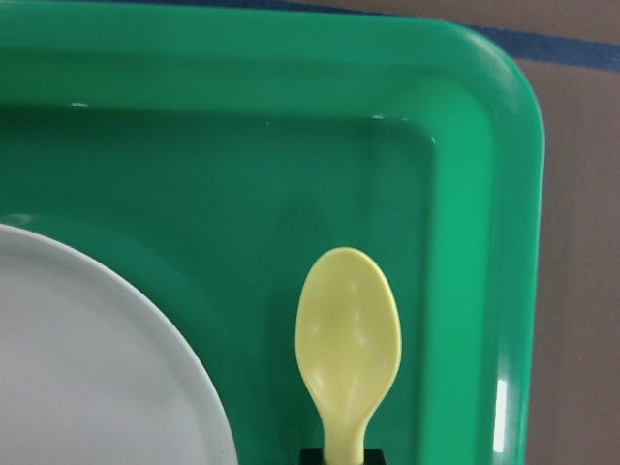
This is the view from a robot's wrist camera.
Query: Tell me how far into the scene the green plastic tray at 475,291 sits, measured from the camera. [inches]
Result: 6.4 in
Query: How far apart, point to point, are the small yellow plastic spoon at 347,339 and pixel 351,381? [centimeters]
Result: 1.3 cm
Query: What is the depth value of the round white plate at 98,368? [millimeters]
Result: 160 mm
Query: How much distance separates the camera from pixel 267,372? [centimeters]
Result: 16.9 cm
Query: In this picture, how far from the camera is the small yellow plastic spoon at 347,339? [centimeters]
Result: 14.8 cm
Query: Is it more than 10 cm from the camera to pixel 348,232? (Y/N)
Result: Y
